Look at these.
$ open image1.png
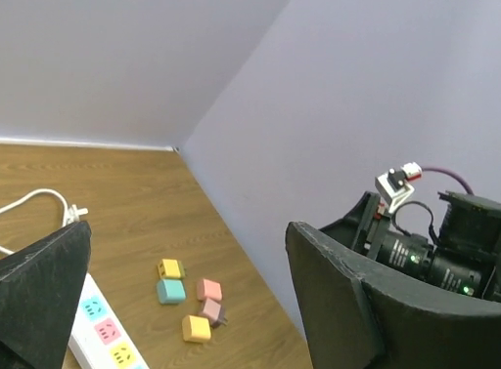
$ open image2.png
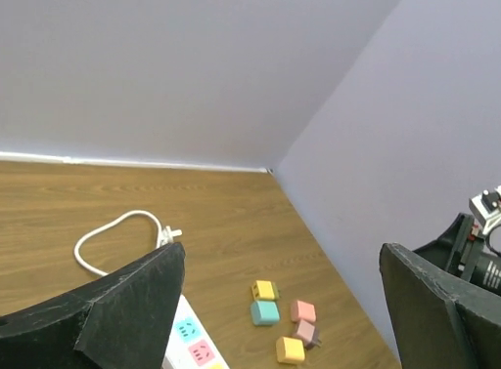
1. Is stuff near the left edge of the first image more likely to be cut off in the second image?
no
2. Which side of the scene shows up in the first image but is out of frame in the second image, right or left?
right
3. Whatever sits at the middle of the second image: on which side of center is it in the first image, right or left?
left
